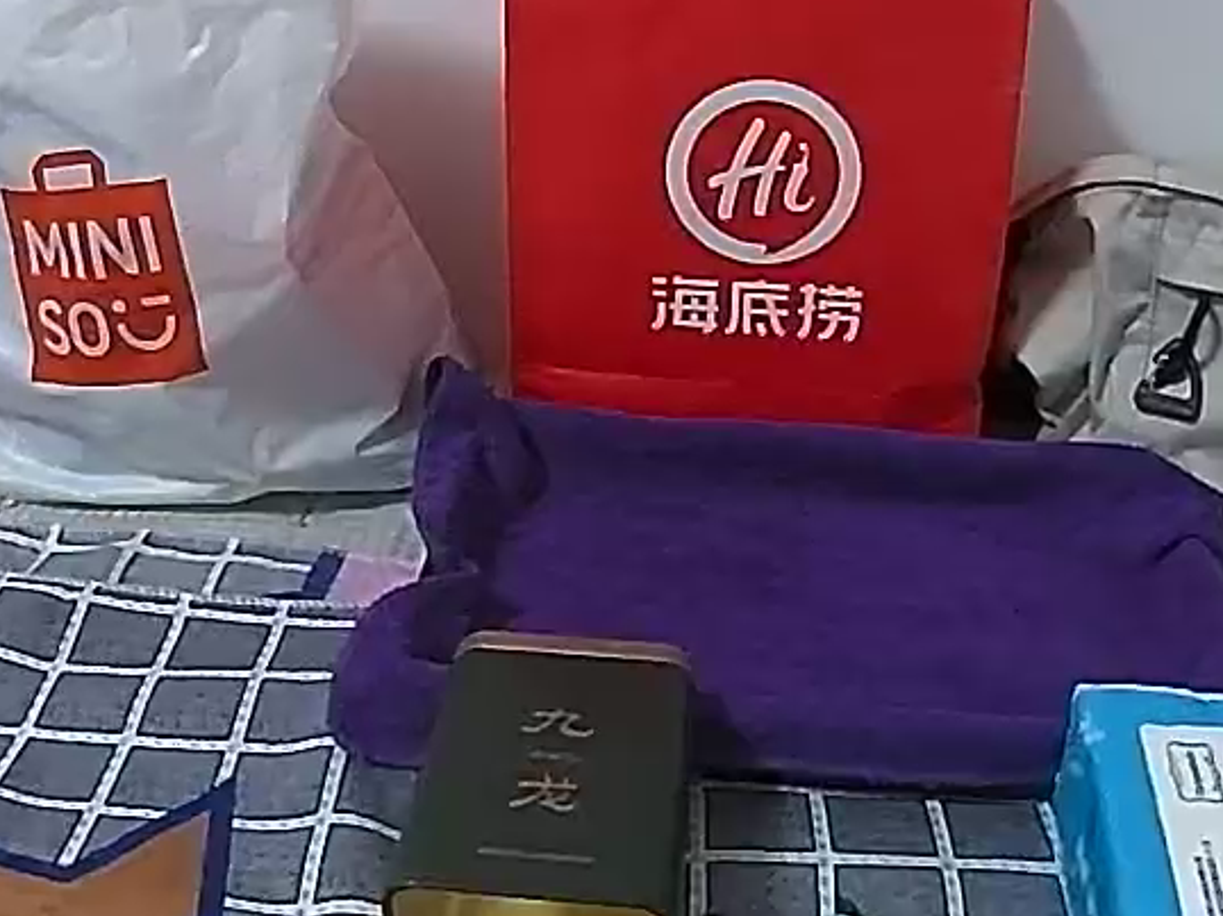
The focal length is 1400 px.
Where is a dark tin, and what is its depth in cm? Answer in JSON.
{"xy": [551, 839], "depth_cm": 38.5}
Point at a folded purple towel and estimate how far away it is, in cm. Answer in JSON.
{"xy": [812, 578], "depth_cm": 60.5}
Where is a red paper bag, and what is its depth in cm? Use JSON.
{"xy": [767, 157], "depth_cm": 59.1}
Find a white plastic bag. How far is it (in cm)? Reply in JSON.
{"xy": [153, 180], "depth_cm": 51.7}
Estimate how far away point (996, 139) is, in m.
0.579
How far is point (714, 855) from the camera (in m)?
0.469
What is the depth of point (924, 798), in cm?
49.5
